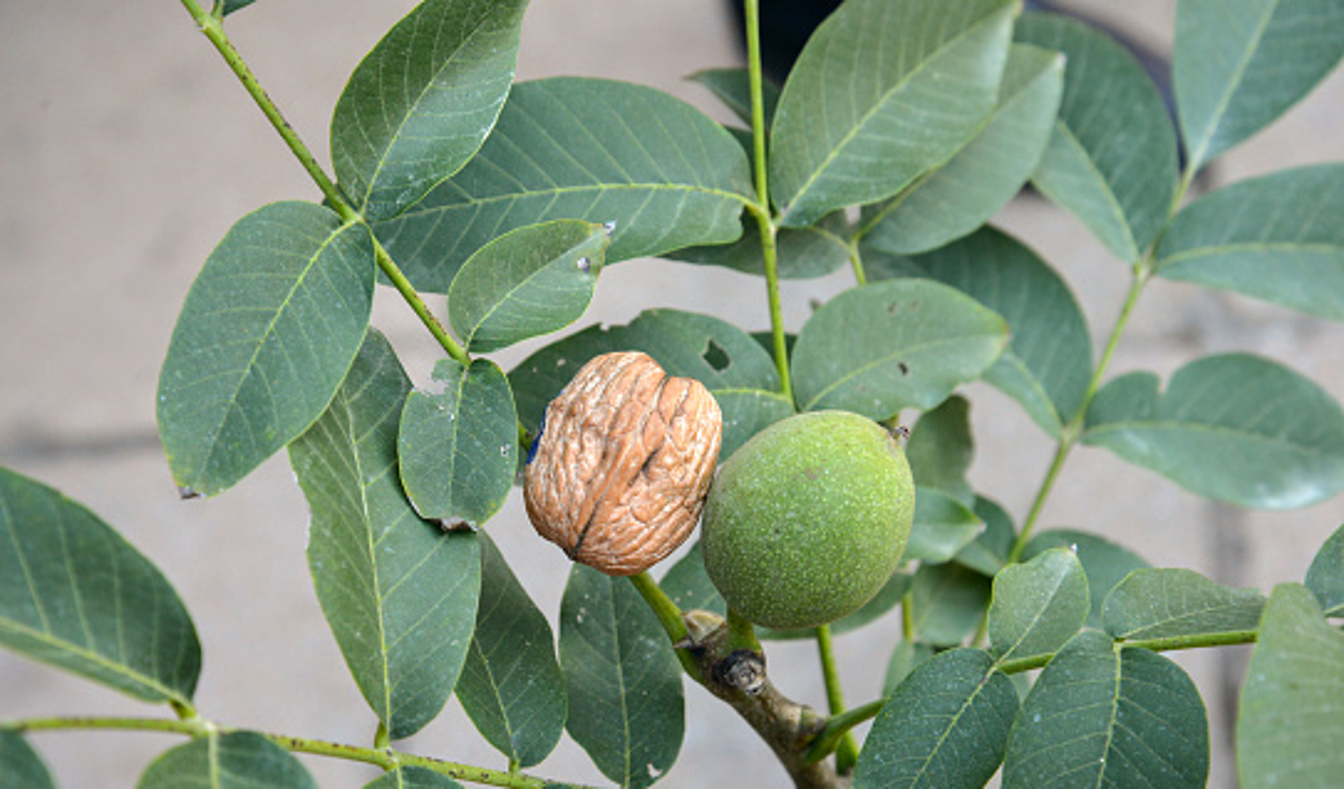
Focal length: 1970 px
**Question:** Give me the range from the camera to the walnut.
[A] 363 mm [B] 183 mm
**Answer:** [A] 363 mm

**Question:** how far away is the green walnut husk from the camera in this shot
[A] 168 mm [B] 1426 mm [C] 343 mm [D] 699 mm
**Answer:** [C] 343 mm

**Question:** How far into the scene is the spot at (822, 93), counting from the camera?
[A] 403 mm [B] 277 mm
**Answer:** [A] 403 mm

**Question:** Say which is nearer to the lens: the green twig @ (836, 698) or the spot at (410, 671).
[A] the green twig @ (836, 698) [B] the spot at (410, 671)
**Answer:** [B] the spot at (410, 671)

